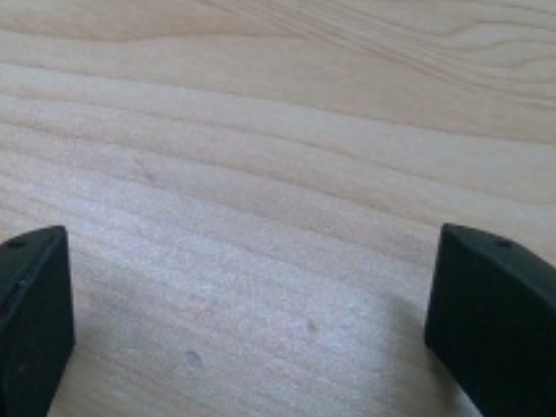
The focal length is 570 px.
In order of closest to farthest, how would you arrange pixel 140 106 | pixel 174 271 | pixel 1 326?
pixel 1 326
pixel 174 271
pixel 140 106

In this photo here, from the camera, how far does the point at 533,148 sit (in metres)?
0.13

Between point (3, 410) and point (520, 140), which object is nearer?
point (3, 410)

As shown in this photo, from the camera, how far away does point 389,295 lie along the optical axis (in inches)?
4.39

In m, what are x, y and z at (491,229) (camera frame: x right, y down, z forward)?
(0.043, 0.004, 0.122)

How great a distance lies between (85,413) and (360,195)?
6.9 centimetres

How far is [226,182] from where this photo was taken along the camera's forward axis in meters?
0.12

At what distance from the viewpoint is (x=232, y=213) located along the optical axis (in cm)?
11.7

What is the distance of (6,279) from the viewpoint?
6.8 centimetres

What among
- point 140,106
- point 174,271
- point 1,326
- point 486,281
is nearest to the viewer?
point 1,326

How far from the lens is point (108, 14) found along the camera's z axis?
14.5 cm

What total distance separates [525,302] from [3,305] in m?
0.06

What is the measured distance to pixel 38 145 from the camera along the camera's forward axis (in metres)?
0.12

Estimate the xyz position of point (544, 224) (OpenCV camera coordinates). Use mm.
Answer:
(54, 3, 124)

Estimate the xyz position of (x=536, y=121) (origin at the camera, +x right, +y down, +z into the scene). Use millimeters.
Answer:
(58, -19, 139)

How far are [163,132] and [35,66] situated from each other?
0.04 m

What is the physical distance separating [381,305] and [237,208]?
34mm

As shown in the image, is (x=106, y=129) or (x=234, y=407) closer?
(x=234, y=407)

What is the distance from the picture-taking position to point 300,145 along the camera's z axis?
0.421 ft

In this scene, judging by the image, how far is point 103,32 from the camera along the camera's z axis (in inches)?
5.58

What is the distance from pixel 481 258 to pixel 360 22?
0.289ft

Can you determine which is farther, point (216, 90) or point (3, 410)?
point (216, 90)

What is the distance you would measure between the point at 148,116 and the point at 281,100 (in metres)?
0.03
